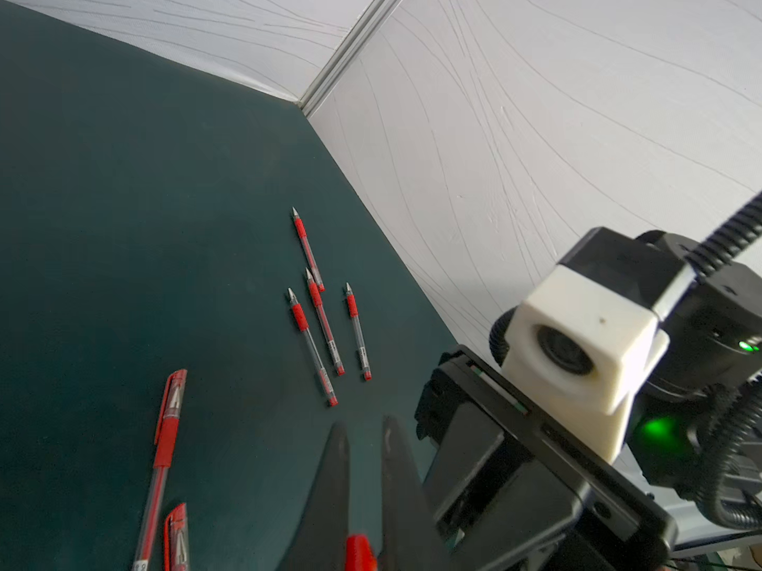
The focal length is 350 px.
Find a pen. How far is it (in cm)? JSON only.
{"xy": [313, 290], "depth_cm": 44.8}
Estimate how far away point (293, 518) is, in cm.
27.8
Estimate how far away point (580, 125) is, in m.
0.583
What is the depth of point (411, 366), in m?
0.508
